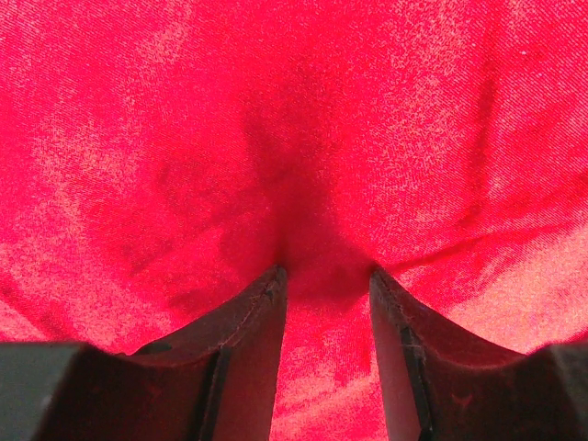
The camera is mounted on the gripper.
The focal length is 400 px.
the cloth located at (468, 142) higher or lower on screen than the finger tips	higher
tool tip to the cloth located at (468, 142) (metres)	0.07
